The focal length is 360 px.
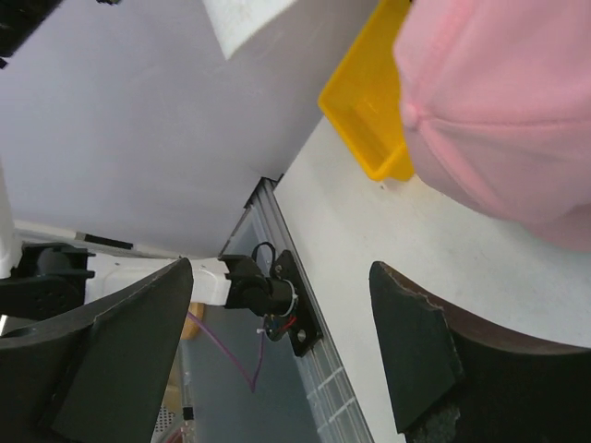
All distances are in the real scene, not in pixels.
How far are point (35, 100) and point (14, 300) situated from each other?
0.373m

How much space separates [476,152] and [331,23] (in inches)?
22.84

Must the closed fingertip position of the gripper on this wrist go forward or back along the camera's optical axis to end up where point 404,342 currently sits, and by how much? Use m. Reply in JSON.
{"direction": "back", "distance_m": 0.048}

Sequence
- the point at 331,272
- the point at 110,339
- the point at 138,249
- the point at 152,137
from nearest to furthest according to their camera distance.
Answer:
1. the point at 110,339
2. the point at 331,272
3. the point at 152,137
4. the point at 138,249

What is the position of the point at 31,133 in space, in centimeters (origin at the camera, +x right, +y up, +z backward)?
(-47.3, 16.8, -64.0)

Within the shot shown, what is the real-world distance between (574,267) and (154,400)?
1.201 ft

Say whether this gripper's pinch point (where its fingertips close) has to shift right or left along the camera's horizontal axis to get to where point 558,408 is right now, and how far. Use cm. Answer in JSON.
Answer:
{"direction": "right", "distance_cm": 4.1}

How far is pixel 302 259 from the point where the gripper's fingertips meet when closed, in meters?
0.523

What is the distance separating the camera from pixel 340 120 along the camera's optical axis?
0.596m

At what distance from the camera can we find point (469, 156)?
0.640ft

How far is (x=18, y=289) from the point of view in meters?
0.413

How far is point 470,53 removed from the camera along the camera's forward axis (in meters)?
0.172

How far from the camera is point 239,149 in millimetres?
792

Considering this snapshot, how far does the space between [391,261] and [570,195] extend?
1.059 feet

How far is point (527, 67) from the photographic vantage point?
16.0cm

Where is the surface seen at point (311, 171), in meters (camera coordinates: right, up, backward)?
(0.031, 0.110, -0.717)

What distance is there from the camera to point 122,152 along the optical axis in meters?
0.716

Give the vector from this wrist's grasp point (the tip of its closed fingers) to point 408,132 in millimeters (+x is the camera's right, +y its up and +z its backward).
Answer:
(77, 76, -76)

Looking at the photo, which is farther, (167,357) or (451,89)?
(451,89)

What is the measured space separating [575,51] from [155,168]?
739 mm

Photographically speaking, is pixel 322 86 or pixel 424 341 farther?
pixel 322 86

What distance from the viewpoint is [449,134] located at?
19.7 cm

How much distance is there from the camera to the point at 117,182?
29.76 inches

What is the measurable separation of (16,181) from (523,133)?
32.68 inches

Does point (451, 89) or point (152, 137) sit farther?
point (152, 137)

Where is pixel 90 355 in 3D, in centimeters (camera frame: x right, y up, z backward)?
(-4.3, -2.7, -7.6)

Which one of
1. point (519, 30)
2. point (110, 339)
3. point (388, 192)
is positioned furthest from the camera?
point (388, 192)
